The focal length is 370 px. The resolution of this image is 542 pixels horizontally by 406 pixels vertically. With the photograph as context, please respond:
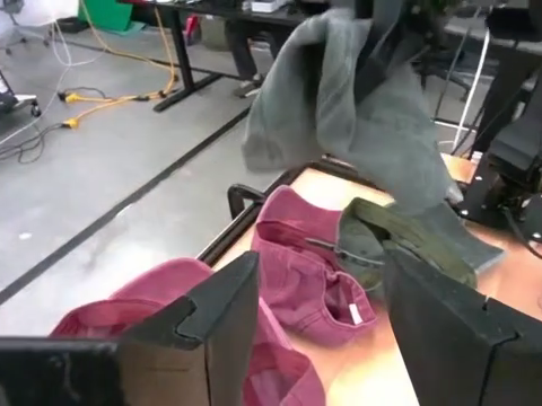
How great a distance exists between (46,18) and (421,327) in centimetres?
460.0

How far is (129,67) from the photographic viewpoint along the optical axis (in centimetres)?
353.9

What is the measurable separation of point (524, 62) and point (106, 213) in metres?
1.922

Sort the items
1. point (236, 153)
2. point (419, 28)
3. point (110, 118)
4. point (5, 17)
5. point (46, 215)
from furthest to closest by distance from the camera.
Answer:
point (5, 17), point (110, 118), point (236, 153), point (46, 215), point (419, 28)

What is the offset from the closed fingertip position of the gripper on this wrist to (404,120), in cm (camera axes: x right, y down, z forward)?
(7.6, -7.5, 13.2)

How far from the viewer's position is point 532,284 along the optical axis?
52.0 centimetres

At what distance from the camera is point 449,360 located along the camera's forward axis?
0.074 metres

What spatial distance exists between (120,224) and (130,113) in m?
1.290

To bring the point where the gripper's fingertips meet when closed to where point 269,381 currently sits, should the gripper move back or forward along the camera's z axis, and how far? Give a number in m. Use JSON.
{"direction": "forward", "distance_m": 0.317}

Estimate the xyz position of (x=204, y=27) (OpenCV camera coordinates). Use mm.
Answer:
(-623, -1659, 3472)

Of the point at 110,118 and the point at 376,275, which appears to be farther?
the point at 110,118

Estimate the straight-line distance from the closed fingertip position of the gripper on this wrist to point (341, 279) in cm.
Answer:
38.9

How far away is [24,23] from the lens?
3.554m

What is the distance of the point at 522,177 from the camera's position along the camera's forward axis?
0.527m

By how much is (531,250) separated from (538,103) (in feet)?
0.737

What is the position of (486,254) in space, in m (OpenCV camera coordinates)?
(0.322, 0.077, 0.536)

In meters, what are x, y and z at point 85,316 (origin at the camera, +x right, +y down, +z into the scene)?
(-0.232, 0.142, 0.459)

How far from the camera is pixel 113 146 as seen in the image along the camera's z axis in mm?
2523

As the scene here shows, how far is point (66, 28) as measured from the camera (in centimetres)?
392.6

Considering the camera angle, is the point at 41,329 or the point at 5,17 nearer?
the point at 41,329

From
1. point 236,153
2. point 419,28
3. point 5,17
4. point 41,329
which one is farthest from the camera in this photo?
point 5,17

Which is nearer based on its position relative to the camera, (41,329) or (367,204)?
(367,204)

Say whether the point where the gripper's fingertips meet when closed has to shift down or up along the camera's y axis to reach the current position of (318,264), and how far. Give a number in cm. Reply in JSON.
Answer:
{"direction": "down", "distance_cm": 6.1}

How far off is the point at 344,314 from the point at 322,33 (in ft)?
1.206

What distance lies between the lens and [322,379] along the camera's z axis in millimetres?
440

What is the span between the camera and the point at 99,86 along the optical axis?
324.1cm

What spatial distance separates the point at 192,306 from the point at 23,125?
10.795 feet
